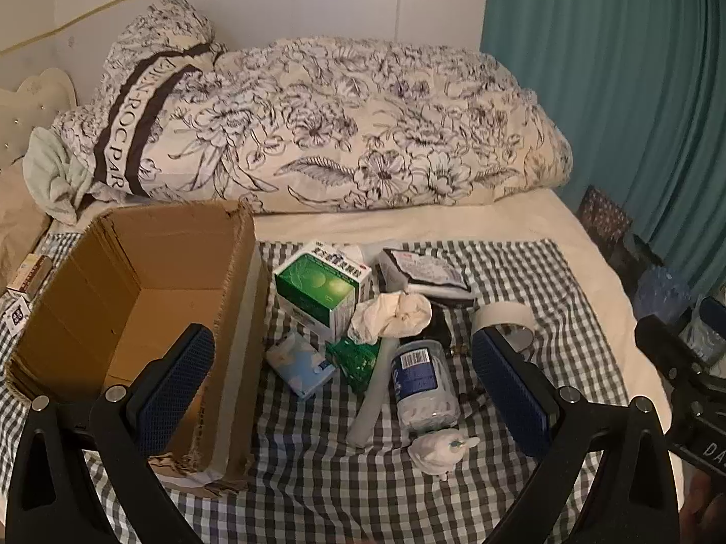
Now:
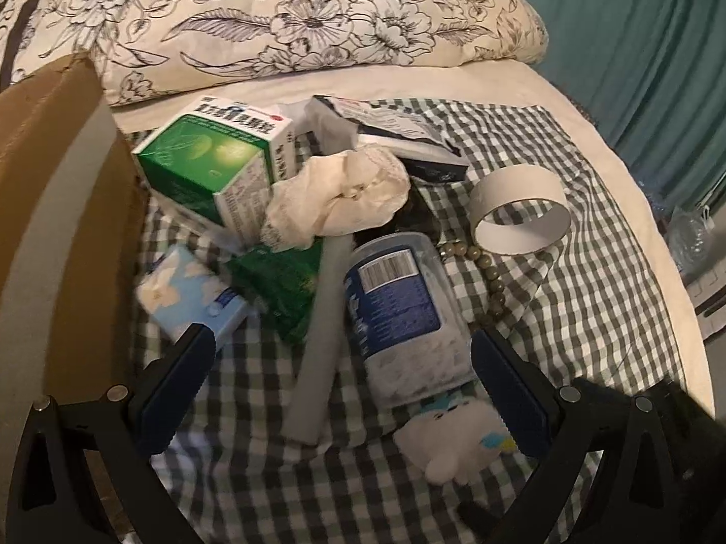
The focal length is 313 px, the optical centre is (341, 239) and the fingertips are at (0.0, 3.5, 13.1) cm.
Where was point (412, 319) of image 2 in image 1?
[423, 383]
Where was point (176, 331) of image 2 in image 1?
[291, 380]
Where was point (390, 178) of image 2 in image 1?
[422, 310]
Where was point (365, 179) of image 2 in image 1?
[408, 310]
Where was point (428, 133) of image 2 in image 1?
[451, 277]
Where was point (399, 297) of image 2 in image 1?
[418, 372]
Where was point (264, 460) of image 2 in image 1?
[334, 452]
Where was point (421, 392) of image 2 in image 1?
[426, 425]
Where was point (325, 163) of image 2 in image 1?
[388, 298]
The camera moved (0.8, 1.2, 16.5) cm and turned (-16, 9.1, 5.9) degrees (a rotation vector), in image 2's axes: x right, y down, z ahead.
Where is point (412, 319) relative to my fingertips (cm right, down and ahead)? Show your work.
Same point in image 1: (423, 383)
Lens distortion: too large to triangulate
Depth ≈ 14.7 cm
Right of the camera ≈ 3.5 cm
Down from the camera ≈ 3.9 cm
From the fingertips = (right, down, depth) - fingertips = (3.5, 3.9, 14.7) - (0.0, 3.5, 13.1) = (3.5, 0.4, 1.6) cm
Would closing now pinch that exact spot? maybe
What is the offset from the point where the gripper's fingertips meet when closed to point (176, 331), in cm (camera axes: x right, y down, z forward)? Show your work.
Same point in image 1: (291, 380)
Lens distortion: too large to triangulate
Depth ≈ 17.0 cm
Right of the camera ≈ -10.3 cm
Down from the camera ≈ 5.8 cm
From the fingertips = (right, down, depth) - fingertips = (-10.3, 5.8, 17.0) - (0.0, 3.5, 13.1) = (-10.3, 2.3, 3.9) cm
Would closing now pinch that exact spot? no
